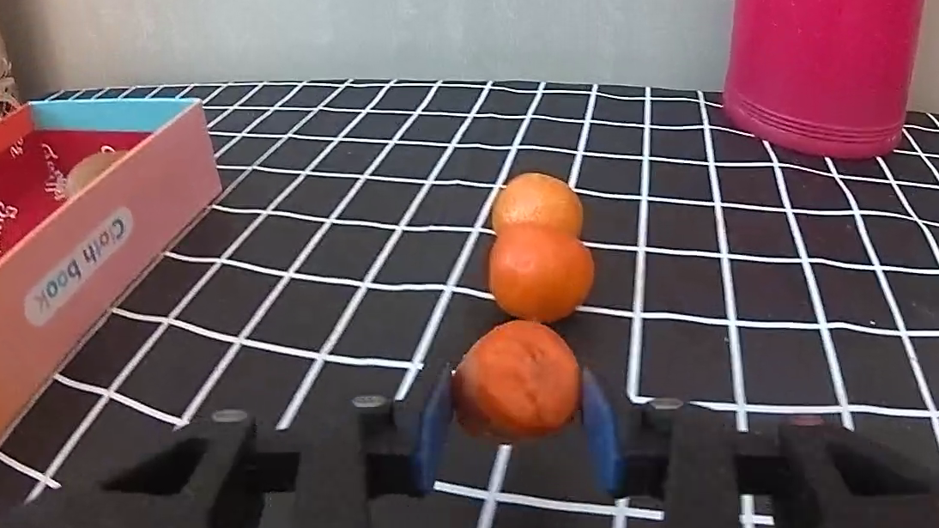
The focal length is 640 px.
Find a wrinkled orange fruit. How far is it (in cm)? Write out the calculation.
Position in the image: (530, 201)
Opposite edges: (496, 202), (581, 205)
Size in pixels = √((581 − 496)² + (205 − 202)²) = 85 px
Physical size ≈ 3.6 cm
Depth = focal length × physical size / size in pixels = 640 × 3.6 / 85 = 27.1 cm
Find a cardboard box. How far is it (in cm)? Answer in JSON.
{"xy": [39, 263], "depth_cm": 20.1}
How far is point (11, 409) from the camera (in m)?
0.185
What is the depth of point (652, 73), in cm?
48.0
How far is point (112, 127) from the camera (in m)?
0.328
